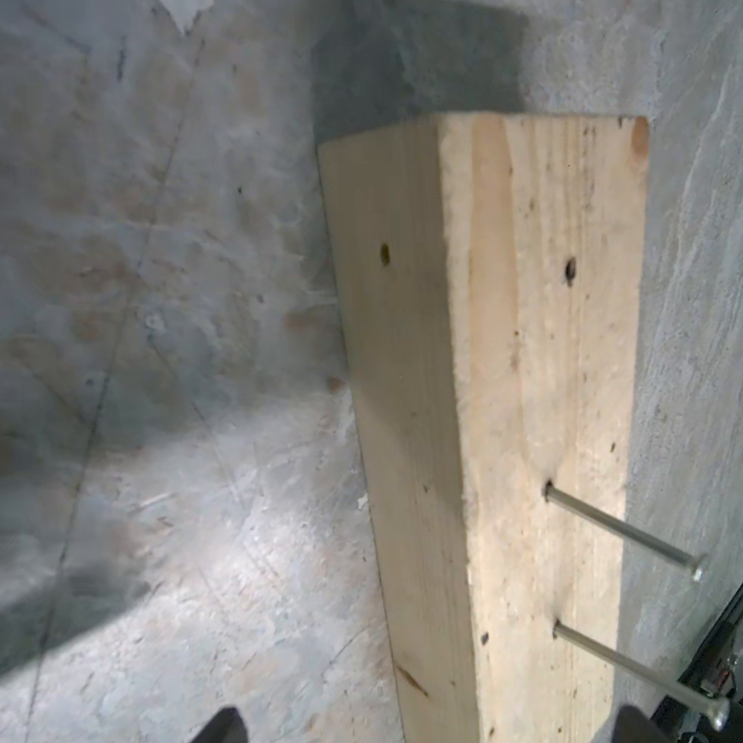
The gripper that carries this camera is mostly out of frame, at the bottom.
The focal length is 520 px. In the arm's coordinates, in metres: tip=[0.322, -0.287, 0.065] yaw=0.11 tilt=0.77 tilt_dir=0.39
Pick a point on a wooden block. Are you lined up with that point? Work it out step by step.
Wooden block: at (485, 216)
Where the gripper would land if lowered vertically: (280, 595)
Error right in the image ≈ 0.029 m
Error up in the image ≈ 0.085 m
Image right, in the arm's axes = (cos(yaw), sin(yaw)) = (cos(0.11), sin(0.11)) = (0.994, 0.110)
Image up, in the arm's axes = (-sin(yaw), cos(yaw)) = (-0.110, 0.994)
Move = error right * image right + error up * image up = 0.029 * (0.994, 0.110) + 0.085 * (-0.110, 0.994) = (0.019, 0.088) m
New position = tip + move = (0.322, -0.287) + (0.019, 0.088) = (0.341, -0.199) m
Length of the move = sqrt(0.019^2 + 0.088^2) = 0.090 m
Lined up (within 0.02 m)? 0.090 >= 0.02, so no
